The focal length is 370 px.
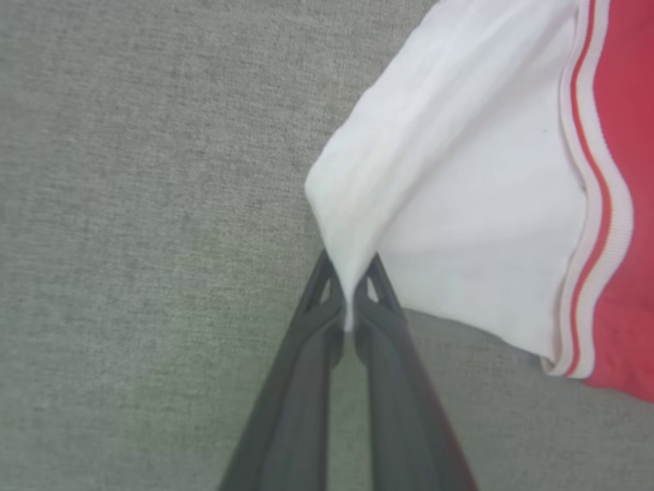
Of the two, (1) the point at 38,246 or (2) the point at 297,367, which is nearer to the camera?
(2) the point at 297,367

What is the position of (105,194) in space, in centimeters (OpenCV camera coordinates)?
(-7.2, -1.7, 12.4)

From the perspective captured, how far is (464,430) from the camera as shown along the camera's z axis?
12.5 cm

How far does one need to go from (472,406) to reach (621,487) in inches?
2.75

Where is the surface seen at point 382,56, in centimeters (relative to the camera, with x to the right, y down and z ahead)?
(2.0, -7.2, 13.4)

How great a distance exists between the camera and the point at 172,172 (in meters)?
0.126

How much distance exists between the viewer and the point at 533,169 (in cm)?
12.6

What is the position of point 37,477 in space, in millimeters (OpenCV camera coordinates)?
(-89, 72, 119)

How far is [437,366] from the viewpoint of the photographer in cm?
12.6

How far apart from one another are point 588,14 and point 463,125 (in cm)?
6.7

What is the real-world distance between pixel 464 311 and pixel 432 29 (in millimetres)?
100

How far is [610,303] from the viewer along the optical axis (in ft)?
0.403

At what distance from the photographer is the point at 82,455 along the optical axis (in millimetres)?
121

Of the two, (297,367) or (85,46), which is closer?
(297,367)

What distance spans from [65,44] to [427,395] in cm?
16.1

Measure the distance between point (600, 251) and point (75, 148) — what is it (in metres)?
0.184

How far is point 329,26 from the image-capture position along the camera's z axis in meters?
0.135

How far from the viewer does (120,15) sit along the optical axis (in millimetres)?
133

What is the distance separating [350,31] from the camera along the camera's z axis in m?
0.135

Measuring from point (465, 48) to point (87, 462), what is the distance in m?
0.181
